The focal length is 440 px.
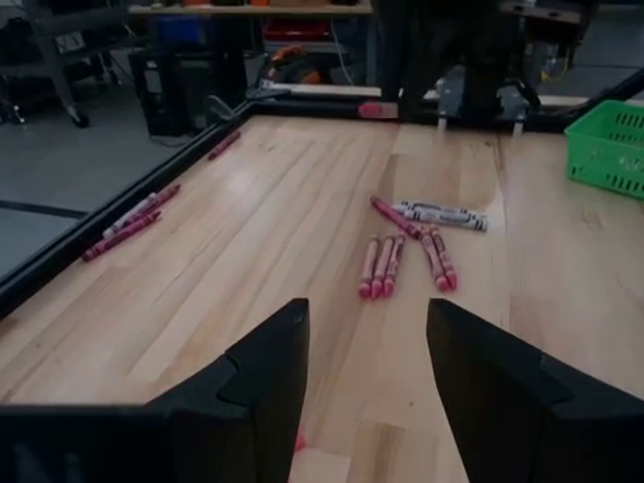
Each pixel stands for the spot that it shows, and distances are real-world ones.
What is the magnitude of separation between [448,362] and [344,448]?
179 mm

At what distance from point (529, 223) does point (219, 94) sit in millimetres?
2663

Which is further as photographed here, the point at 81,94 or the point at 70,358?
the point at 81,94

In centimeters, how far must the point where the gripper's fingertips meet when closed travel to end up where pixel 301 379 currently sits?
2.7

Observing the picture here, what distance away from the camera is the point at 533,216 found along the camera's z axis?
1.419ft

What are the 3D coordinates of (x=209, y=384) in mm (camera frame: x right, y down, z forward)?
(-16, 21, 64)

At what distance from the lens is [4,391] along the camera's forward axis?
0.290 m

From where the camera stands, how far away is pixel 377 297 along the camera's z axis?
346mm

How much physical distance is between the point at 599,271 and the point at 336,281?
0.732 ft

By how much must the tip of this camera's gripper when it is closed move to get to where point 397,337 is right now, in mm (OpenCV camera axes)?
(41, 49, 202)

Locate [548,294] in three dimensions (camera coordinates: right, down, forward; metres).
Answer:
(0.180, 0.042, 0.338)

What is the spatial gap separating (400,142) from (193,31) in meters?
2.872

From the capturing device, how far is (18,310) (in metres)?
0.355

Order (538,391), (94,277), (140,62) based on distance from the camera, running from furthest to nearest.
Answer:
(140,62), (94,277), (538,391)

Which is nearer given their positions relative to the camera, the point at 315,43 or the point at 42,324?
the point at 42,324

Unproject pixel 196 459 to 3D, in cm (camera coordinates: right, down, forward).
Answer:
(-1.1, 1.9, 3.8)

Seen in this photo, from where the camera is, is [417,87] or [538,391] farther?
[417,87]

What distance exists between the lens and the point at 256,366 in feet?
0.227

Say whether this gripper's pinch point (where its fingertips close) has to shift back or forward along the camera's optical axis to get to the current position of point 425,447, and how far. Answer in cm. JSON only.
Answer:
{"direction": "forward", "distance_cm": 13.2}

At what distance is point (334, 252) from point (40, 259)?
0.841ft

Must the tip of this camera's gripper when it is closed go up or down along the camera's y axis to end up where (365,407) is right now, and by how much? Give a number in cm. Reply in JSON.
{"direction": "down", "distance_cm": 8.2}

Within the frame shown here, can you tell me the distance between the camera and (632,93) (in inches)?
21.86

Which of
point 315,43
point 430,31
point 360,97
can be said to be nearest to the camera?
point 430,31

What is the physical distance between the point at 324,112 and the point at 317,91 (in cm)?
9.7

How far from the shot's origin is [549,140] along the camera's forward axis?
23.21 inches

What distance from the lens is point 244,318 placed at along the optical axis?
0.335 meters

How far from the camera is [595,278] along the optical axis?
0.350 metres
